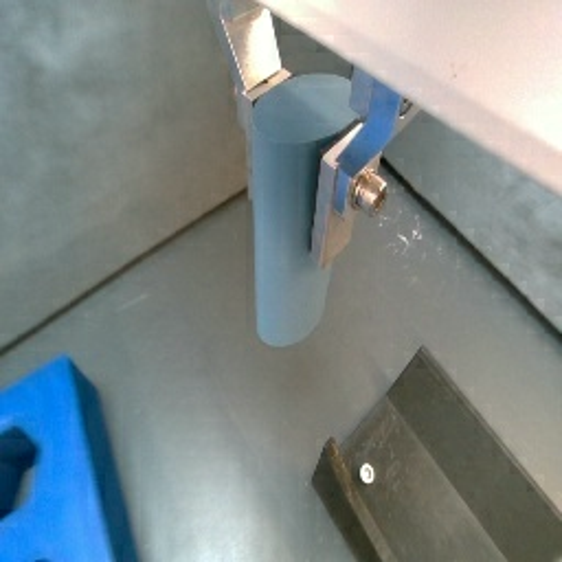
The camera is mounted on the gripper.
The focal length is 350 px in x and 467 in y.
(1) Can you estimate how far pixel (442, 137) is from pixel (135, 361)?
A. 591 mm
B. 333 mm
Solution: B. 333 mm
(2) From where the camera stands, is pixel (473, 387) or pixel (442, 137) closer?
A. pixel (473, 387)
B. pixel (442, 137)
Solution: A. pixel (473, 387)
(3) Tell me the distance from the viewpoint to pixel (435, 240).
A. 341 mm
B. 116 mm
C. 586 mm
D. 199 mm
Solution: A. 341 mm
